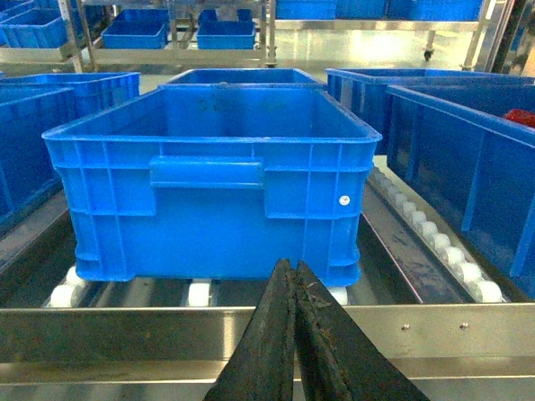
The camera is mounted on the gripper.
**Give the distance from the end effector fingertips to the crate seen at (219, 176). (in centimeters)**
~22.8 cm

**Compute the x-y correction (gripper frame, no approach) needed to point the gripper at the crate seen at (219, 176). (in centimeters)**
4.2 cm to the left / 8.0 cm down

